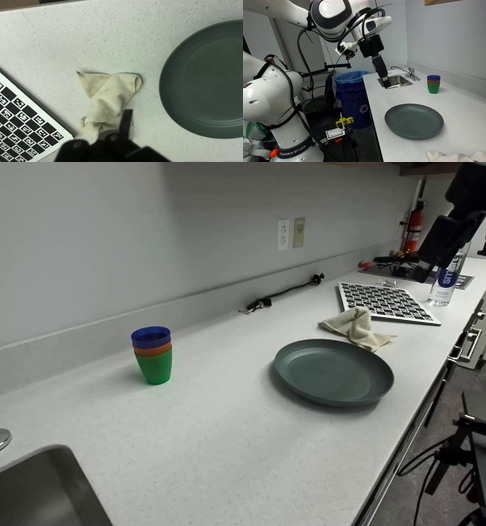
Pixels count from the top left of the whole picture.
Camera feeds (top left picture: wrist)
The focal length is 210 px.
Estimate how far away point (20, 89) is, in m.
0.480
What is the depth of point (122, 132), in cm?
12.6
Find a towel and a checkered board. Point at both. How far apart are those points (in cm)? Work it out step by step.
Towel: at (108, 100), depth: about 43.0 cm
Checkered board: at (7, 114), depth: about 52.4 cm
Gap in the image plane: about 27.3 cm
Depth gap = 52.4 - 43.0 = 9.4 cm
Straight-line distance = sqrt(gap in the image plane^2 + depth gap^2) = sqrt(27.3^2 + 9.4^2) = 28.9 cm
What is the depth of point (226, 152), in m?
0.517
